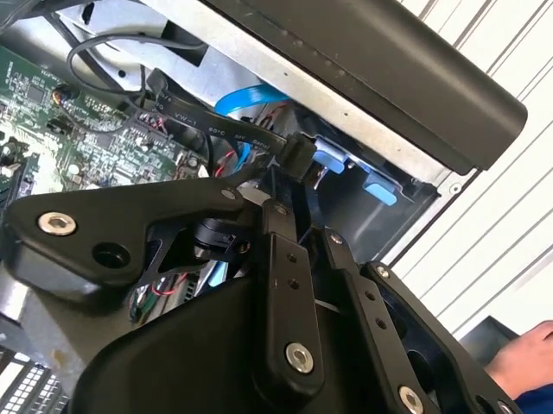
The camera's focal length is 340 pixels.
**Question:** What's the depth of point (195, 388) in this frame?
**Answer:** The depth is 0.06 metres.

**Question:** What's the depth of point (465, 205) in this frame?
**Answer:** The depth is 0.35 metres.

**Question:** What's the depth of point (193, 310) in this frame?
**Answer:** The depth is 0.07 metres.

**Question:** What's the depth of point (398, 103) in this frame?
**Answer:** The depth is 0.13 metres.

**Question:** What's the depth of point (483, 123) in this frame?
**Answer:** The depth is 0.14 metres.

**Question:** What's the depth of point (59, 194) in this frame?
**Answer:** The depth is 0.07 metres.

